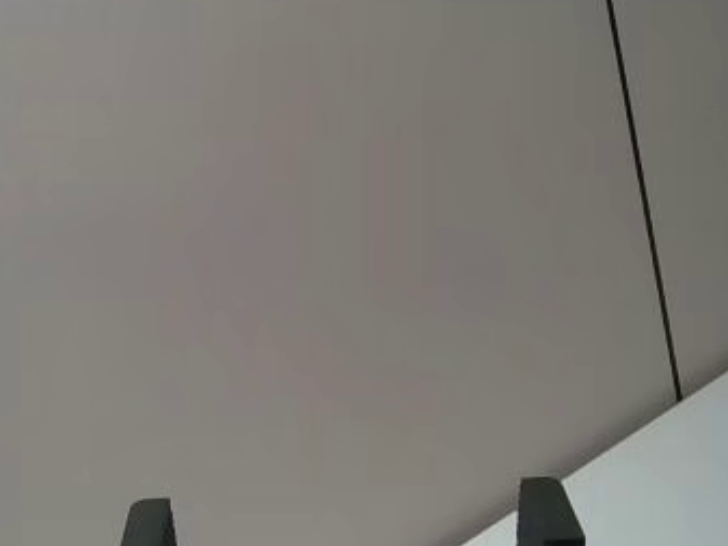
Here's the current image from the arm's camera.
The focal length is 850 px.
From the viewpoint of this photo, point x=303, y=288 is 16.9 in away.
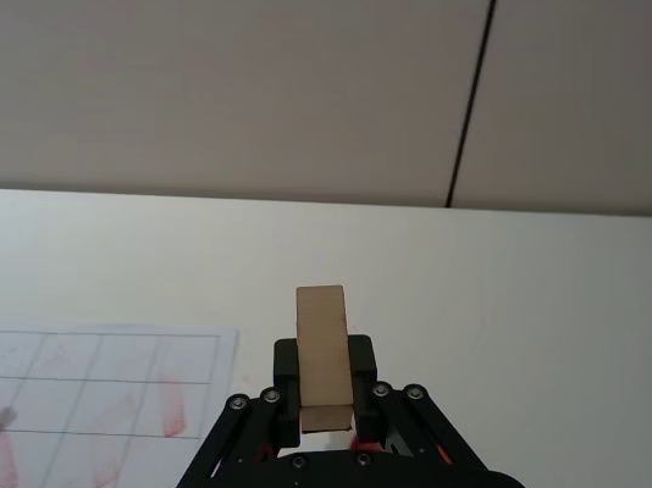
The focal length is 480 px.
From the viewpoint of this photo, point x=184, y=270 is 14.4 in away.
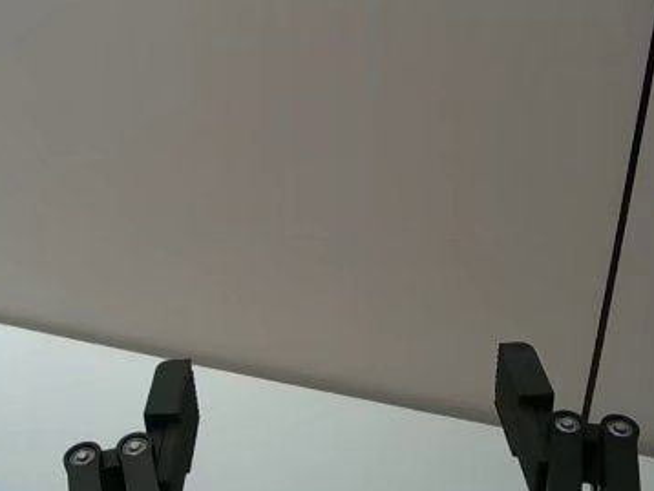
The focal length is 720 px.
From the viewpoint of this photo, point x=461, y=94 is 17.0 in away.
